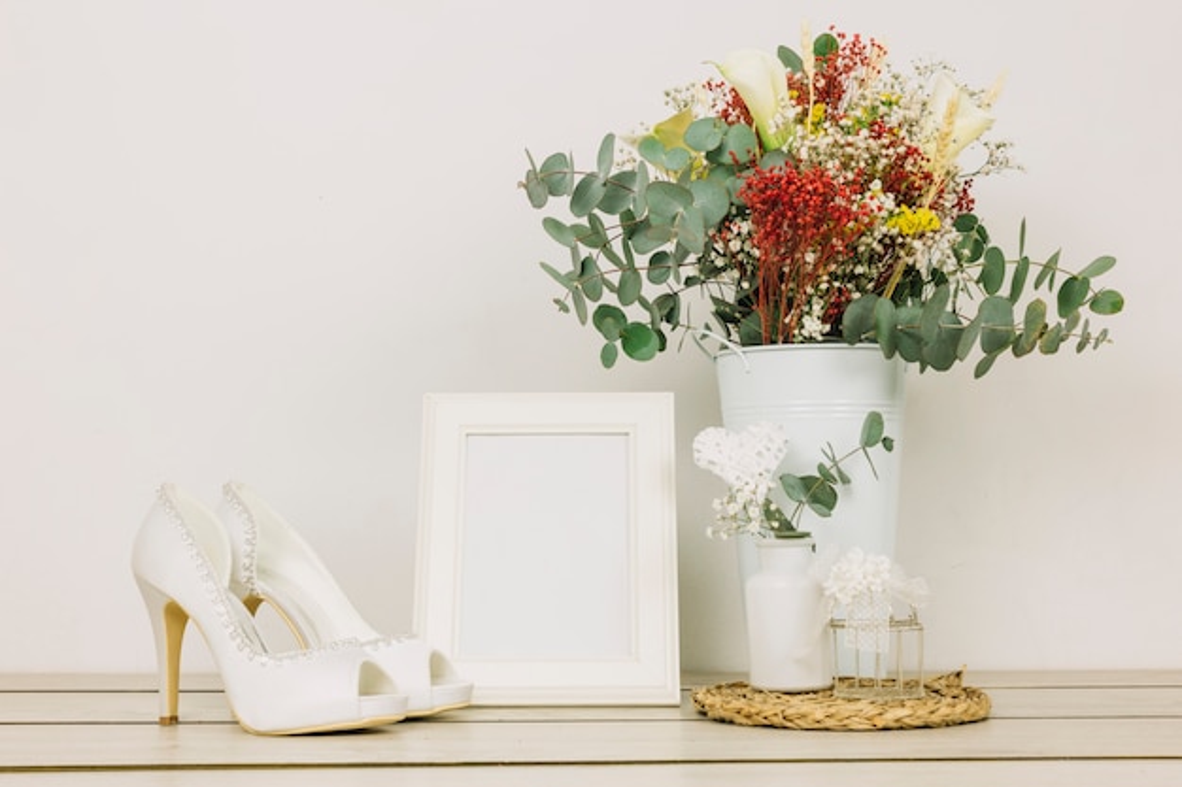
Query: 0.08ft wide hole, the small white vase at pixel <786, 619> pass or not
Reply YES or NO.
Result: NO
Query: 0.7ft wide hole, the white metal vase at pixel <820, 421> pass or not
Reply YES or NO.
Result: YES
